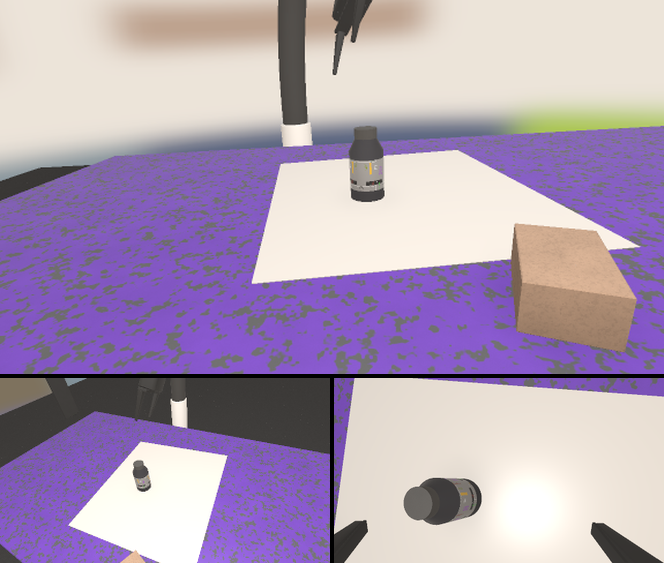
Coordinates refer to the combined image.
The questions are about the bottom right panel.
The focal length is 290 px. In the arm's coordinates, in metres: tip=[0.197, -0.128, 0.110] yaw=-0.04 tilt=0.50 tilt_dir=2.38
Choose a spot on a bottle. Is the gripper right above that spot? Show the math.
Bottle: at (443, 500)
Going straight down, the gripper lands at: (544, 502)
Offset right in the picture ≈ -0.078 m
Offset up in the picture ≈ 0.005 m
Picture right, in the arm's axes = (cos(yaw), sin(yaw)) = (cos(-0.04), sin(-0.04)) = (0.999, -0.040)
Picture up, in the arm's axes = (-sin(yaw), cos(yaw)) = (0.040, 0.999)
Move = offset right * picture right + offset up * picture up = -0.078 * (0.999, -0.040) + 0.005 * (0.040, 0.999) = (-0.078, 0.008) m
New position = tip + move = (0.197, -0.128) + (-0.078, 0.008) = (0.119, -0.120) m
Length of the move = sqrt((-0.078)^2 + 0.008^2) = 0.078 m
Lined up (within 0.02 m)? 0.078 >= 0.02, so no
